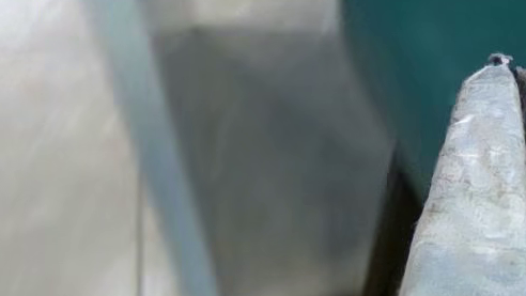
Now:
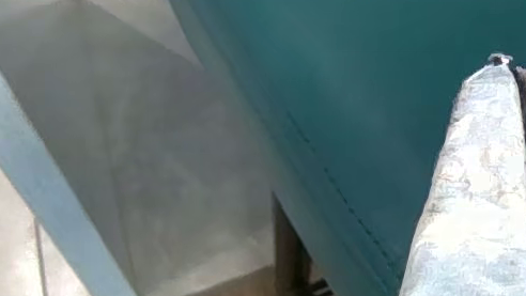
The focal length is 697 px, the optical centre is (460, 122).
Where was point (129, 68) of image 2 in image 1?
[237, 97]
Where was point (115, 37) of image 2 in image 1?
[227, 68]
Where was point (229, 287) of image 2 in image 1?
out of view
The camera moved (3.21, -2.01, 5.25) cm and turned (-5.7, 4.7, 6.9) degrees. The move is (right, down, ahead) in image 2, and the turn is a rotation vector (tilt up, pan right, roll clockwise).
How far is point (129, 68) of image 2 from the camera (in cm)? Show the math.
In image 1: (237, 97)
Lens distortion: small
Corrected for the turn = (237, 97) rotated by (5.7, -4.7, -6.9) degrees = (165, 57)
Disparity in x = 165 − 129 = 36 px
Pixels from centre = 165 − 460 = -295 px
Depth = (focal length × move right − pixels from centre × move ahead) / disparity = (697 × 3.21 − (-295) × 5.25) / 36 = (2237.37 − (-1548.75)) / 36 = 3786.12 / 36 = 105.2 cm
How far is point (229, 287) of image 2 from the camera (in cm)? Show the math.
In image 1: out of view, so can't triangulate
Depth ≈ 83.9 cm
